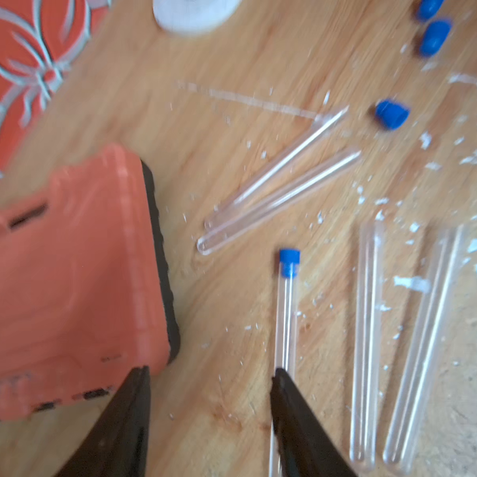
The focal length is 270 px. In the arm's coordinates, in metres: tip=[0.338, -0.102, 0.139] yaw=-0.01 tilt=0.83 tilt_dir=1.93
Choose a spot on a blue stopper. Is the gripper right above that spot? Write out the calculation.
Blue stopper: pixel (288, 262)
Spot straight below the gripper: (274, 346)
Offset right in the image ≈ 0.017 m
Offset up in the image ≈ 0.058 m
Image right, in the arm's axes = (cos(yaw), sin(yaw)) = (cos(-0.01), sin(-0.01)) = (1.000, -0.010)
Image up, in the arm's axes = (-sin(yaw), cos(yaw)) = (0.010, 1.000)
Move = offset right × image right + offset up × image up = 0.017 × (1.000, -0.010) + 0.058 × (0.010, 1.000) = (0.018, 0.058) m
Target = tip + move = (0.338, -0.102) + (0.018, 0.058) = (0.356, -0.044) m
Length of the move = √(0.018² + 0.058²) = 0.061 m
Lined up (within 0.02 m)? 0.061 ≥ 0.02, so no
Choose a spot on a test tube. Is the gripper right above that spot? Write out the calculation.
Test tube: pixel (286, 313)
Spot straight below the gripper: (274, 346)
Offset right in the image ≈ 0.011 m
Offset up in the image ≈ 0.023 m
Image right, in the arm's axes = (cos(yaw), sin(yaw)) = (cos(-0.01), sin(-0.01)) = (1.000, -0.010)
Image up, in the arm's axes = (-sin(yaw), cos(yaw)) = (0.010, 1.000)
Move = offset right × image right + offset up × image up = 0.011 × (1.000, -0.010) + 0.023 × (0.010, 1.000) = (0.011, 0.023) m
Target = tip + move = (0.338, -0.102) + (0.011, 0.023) = (0.349, -0.079) m
Length of the move = √(0.011² + 0.023²) = 0.025 m
Lined up (within 0.02 m)? 0.025 ≥ 0.02, so no
